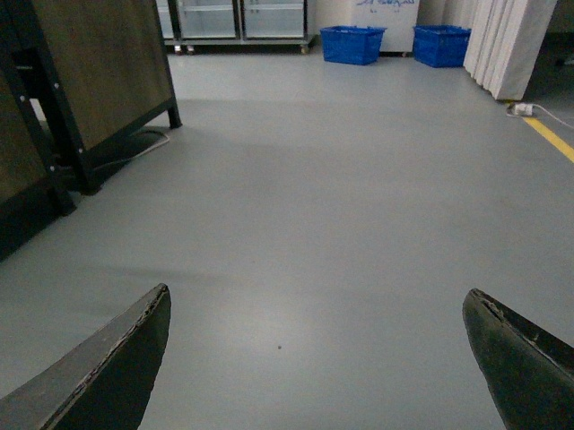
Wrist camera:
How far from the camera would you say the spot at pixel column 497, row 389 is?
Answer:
3.4 in
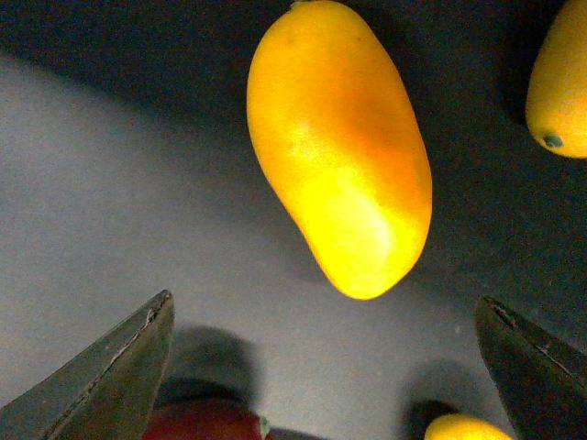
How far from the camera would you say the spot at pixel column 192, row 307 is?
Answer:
6.8 in
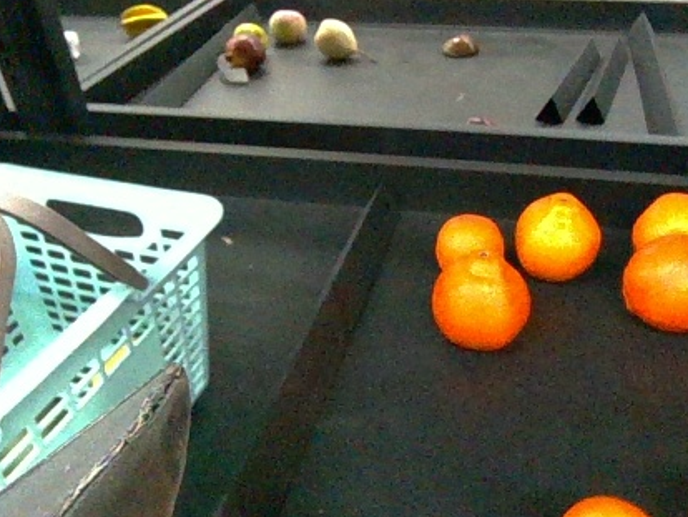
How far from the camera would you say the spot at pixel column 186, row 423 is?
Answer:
4.0 in
